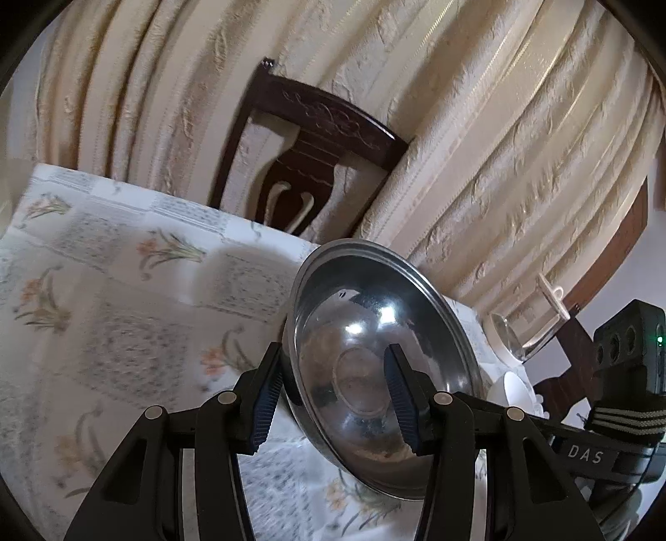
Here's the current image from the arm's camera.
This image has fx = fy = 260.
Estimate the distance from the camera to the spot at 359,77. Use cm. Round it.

Approx. 42 cm

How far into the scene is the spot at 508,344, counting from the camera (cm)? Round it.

Approx. 46 cm

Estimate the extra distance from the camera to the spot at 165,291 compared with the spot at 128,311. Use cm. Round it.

Approx. 3 cm

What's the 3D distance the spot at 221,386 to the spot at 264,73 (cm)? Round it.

Approx. 55 cm

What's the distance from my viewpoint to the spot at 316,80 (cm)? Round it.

Approx. 43 cm

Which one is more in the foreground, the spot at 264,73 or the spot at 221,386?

The spot at 221,386

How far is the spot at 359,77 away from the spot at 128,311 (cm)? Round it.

Approx. 57 cm

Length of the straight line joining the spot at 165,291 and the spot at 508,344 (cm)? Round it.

Approx. 62 cm

